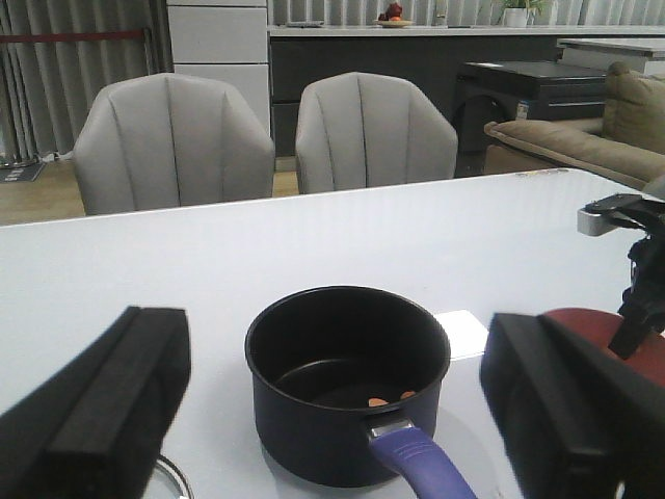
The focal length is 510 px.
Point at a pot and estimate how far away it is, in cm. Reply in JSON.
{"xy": [328, 348], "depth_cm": 52.1}
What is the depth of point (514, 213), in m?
0.92
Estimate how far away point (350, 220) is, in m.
0.88
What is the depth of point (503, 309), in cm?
63.1
